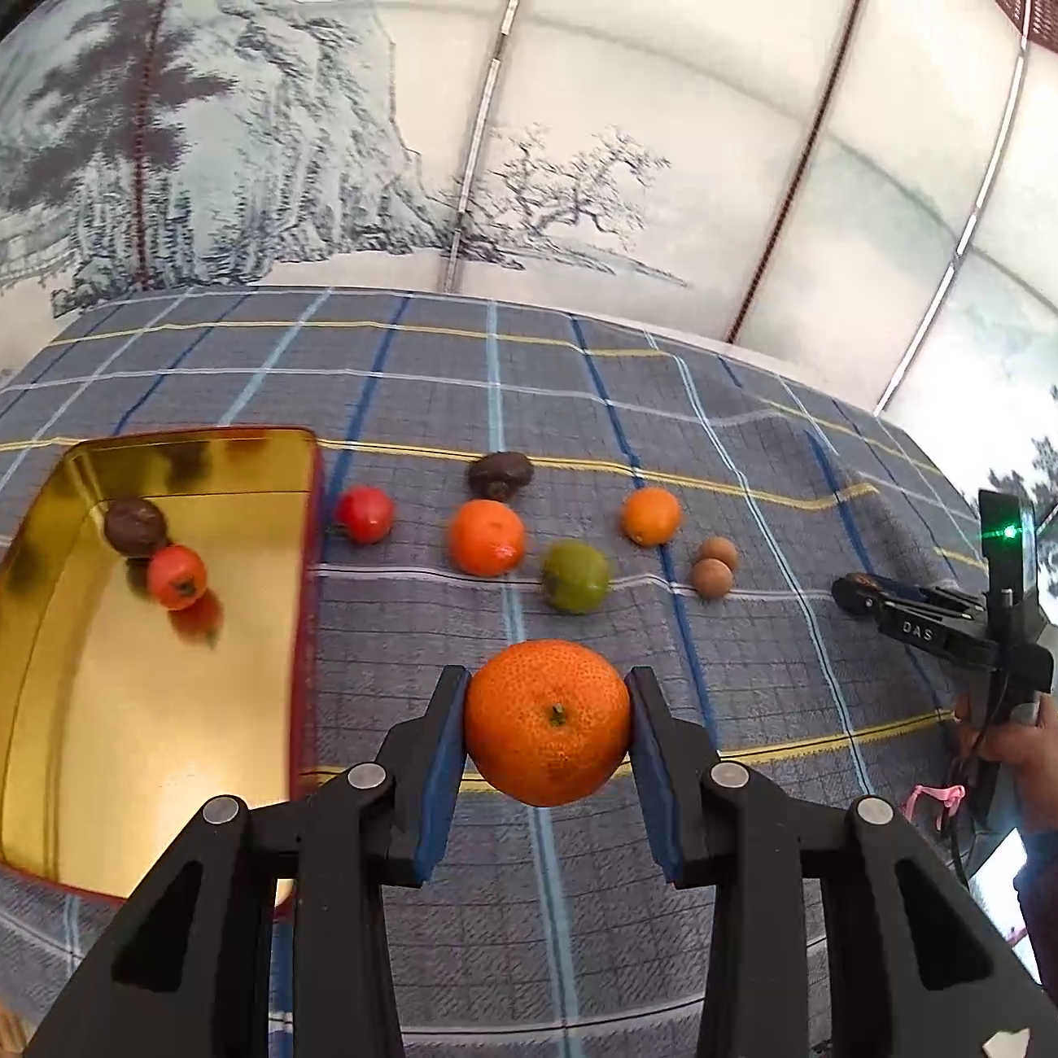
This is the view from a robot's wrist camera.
- On the horizontal interval spanning the centers of the dark fruit at (496,475) and the small red fruit at (175,574), which end, right or left, is the small red fruit at (175,574) at?
= left
- Does the dark fruit at (496,475) fall short of being as close to the camera as the small red fruit at (175,574)?
= yes
- A puck slides from the small red fruit at (175,574) horizontally toward the right border of the image. Will it go over the image's central vertical line?
= yes
- If the camera may only move in a straight line, which of the small orange fruit at (545,718) or the dark fruit at (496,475) is the shorter trip to bump?
= the small orange fruit
- A graduated filter darkens the photo progressively toward its bottom edge. Which of the dark fruit at (496,475) or the small orange fruit at (545,718) gets darkened more?
= the small orange fruit
- Once the picture is rotated 180 degrees, which would have the smaller top-origin y pixel value, the small orange fruit at (545,718) or the dark fruit at (496,475)?
= the small orange fruit
